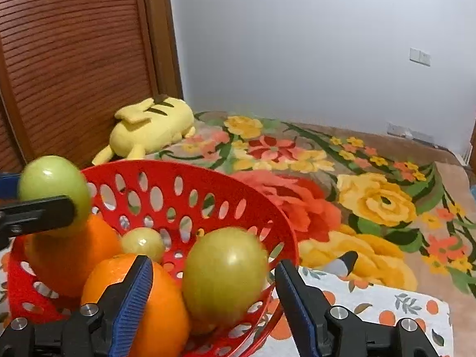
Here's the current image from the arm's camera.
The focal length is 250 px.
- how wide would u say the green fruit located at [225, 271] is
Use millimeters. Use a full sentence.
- The width of the green fruit located at [225, 271] is 53 millimeters.
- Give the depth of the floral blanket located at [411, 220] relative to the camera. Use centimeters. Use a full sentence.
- In camera coordinates, the floral blanket located at [411, 220] has a depth of 62.7 centimeters.
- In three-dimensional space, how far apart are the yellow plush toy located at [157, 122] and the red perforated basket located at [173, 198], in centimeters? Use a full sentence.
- The distance from the yellow plush toy located at [157, 122] to the red perforated basket located at [173, 198] is 77.0 centimeters.
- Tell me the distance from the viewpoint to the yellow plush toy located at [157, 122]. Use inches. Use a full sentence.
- The yellow plush toy located at [157, 122] lies at roughly 38.1 inches from the camera.
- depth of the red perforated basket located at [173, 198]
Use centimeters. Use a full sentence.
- The range from the camera to the red perforated basket located at [173, 198] is 28.0 centimeters.
